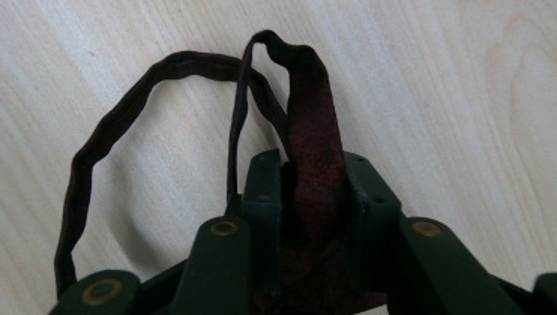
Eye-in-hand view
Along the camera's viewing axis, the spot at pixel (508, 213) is 133 mm out.
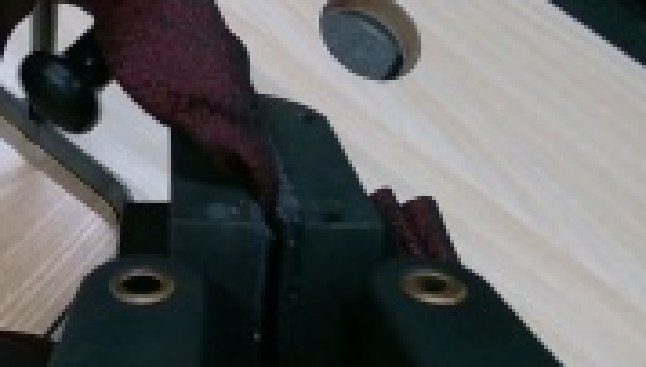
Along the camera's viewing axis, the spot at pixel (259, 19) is 355 mm out.
